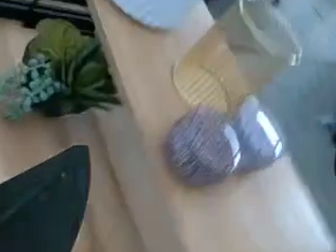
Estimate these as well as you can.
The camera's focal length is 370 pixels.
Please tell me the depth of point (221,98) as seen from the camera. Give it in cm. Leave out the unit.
38.8
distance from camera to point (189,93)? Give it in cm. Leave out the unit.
37.4
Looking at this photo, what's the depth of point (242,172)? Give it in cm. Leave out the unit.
34.7
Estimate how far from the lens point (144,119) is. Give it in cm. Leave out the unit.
31.9
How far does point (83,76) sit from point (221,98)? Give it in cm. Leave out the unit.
14.3
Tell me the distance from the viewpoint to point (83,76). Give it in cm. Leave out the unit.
38.0
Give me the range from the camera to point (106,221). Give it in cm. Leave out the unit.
41.9
